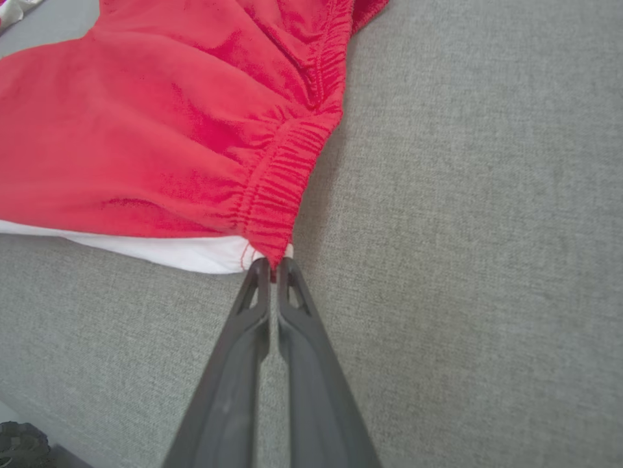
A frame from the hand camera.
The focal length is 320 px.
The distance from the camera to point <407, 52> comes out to 16.6 centimetres.
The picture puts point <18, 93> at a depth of 19.7 centimetres.
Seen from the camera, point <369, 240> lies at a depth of 12.8 centimetres.
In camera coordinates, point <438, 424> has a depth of 10.3 centimetres.
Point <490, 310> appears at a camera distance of 11.2 centimetres.
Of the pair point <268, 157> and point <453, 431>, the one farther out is point <268, 157>.
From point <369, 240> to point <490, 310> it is 4.7 centimetres.
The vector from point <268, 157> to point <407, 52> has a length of 9.7 centimetres.
